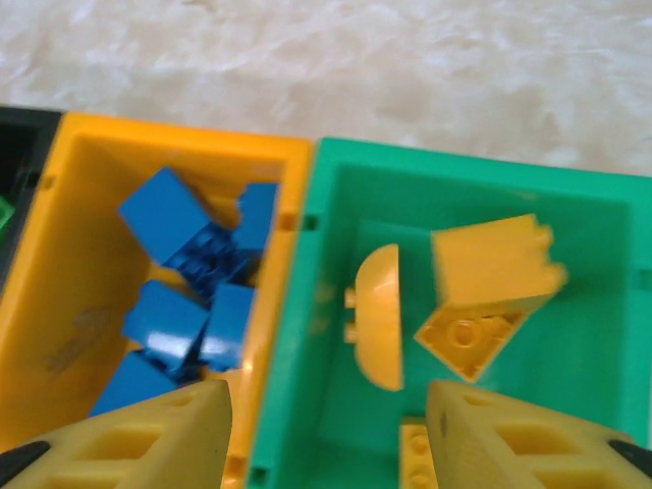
the depth at the green bin at <306, 336>? Reply in plain English. Answer: Its depth is about 14.3 centimeters.
Between the surface at <201, 435> and the yellow-orange bin at <76, 204>, which is further from where the shot was taken? Reply in plain English. Answer: The yellow-orange bin at <76, 204>.
Where along the depth axis is the surface at <425, 88>, counting from the camera? Reply in plain English. Answer: It's 23.6 centimeters away.
Find the distance between the surface at <292, 265> and the camera. Reply in plain English. Answer: The depth is 14.6 centimeters.
Which one is less deep in the scene, the surface at <283, 129> or the surface at <40, 412>? Reply in plain English. Answer: The surface at <40, 412> is closer.
Determine the distance from the surface at <401, 266> to the yellow-orange bin at <76, 204>. Reply in plain English. Answer: approx 16.2 centimeters
How long would a straight line from the surface at <201, 435> to the green bin at <306, 336> be? Reply in plain English. Answer: Around 7.1 centimeters.
